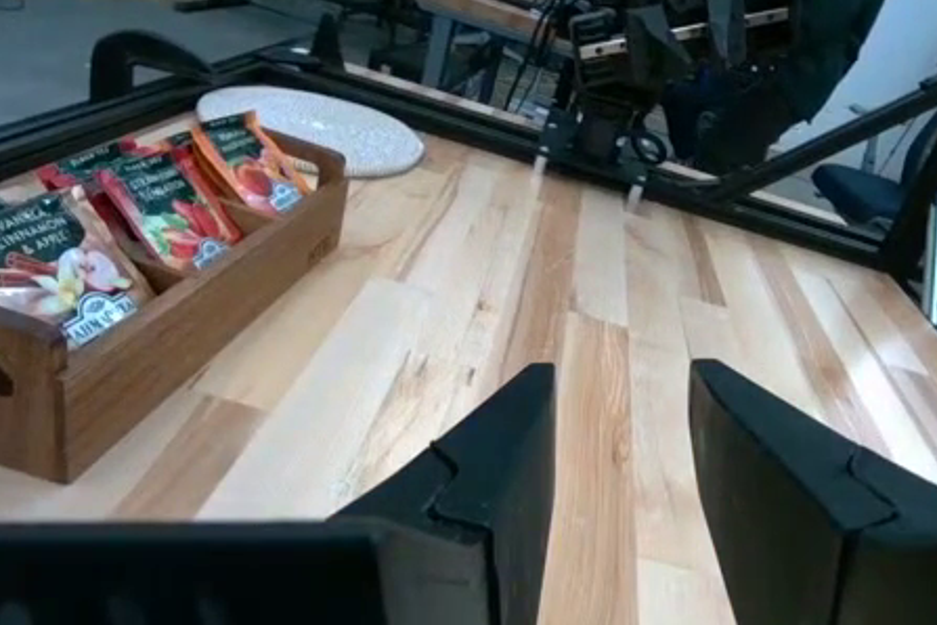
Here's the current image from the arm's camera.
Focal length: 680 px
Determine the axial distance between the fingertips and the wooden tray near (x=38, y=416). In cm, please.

Around 10.8cm.

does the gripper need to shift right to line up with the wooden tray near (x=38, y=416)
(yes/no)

No.

